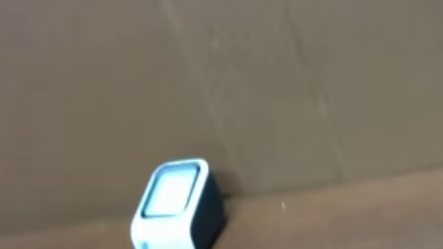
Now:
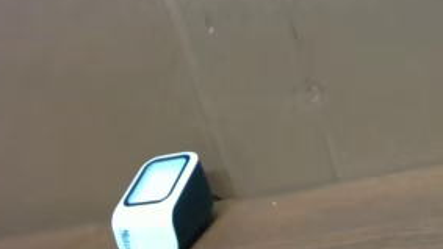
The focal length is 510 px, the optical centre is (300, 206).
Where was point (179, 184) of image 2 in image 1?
[193, 196]
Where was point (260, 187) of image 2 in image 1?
[267, 185]
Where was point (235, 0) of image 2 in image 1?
[238, 13]
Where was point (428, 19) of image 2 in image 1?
[432, 33]
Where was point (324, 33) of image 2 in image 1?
[329, 45]
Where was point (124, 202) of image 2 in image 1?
[141, 214]
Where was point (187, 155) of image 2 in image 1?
[197, 164]
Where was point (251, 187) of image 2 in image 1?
[259, 185]
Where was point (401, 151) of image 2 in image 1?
[404, 154]
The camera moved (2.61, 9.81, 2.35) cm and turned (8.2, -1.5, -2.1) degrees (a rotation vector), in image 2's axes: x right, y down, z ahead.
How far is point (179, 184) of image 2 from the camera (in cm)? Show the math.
Match in image 1: (193, 196)
Lens distortion: small
Corrected for the turn = (193, 196) rotated by (-8.2, 1.5, 2.1) degrees = (205, 265)
Shift in y = 265 - 184 = 81 px
Pixels from centre = 265 - 206 = 59 px
Depth = (focal length * move down - pixels from centre * move ahead) / shift = (510 * 9.81 - 59 * 2.35) / 81 = (5003.1 - 138.65) / 81 = 4864.45 / 81 = 60.1 cm
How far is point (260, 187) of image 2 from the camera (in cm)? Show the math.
Match in image 1: (267, 185)
Lens distortion: small
Corrected for the turn = (267, 185) rotated by (-8.2, 1.5, 2.1) degrees = (280, 257)
Shift in y = 257 - 187 = 70 px
Pixels from centre = 257 - 206 = 51 px
Depth = (focal length * move down - pixels from centre * move ahead) / shift = (510 * 9.81 - 51 * 2.35) / 70 = (5003.1 - 119.85) / 70 = 4883.25 / 70 = 69.8 cm
